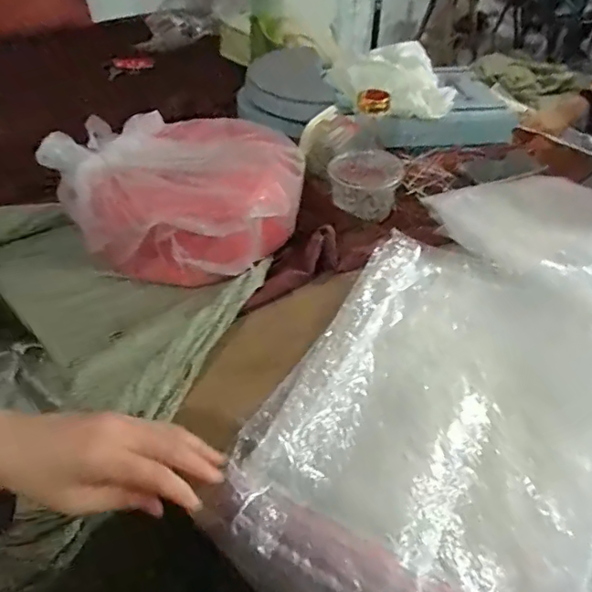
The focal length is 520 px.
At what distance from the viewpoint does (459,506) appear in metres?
0.449

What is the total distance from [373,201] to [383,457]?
1.370 feet

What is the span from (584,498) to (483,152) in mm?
637

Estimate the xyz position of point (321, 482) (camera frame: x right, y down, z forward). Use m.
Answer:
(0.023, 0.168, 0.464)

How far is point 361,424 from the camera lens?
0.506 m

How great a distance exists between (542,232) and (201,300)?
49.1 centimetres

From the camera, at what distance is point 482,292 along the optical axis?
610mm

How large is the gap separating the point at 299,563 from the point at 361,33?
245.4cm

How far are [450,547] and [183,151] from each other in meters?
0.543

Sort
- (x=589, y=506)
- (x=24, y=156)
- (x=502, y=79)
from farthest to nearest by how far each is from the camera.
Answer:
(x=502, y=79) → (x=24, y=156) → (x=589, y=506)

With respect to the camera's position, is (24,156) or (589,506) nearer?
(589,506)

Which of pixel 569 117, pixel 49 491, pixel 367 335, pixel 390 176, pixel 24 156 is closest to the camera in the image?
pixel 49 491

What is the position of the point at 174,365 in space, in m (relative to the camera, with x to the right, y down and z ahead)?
(-0.129, 0.075, 0.554)

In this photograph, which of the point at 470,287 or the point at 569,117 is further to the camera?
the point at 569,117

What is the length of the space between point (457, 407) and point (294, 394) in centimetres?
16.6

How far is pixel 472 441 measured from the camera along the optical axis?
0.494m

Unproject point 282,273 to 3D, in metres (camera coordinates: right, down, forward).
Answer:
(-0.017, -0.029, 0.675)

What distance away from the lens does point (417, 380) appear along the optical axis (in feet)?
1.798

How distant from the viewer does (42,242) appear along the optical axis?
736mm

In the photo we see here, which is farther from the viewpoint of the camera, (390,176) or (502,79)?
(502,79)

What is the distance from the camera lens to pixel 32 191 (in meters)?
0.747

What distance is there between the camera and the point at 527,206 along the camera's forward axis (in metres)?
0.781

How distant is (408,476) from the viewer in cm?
46.8
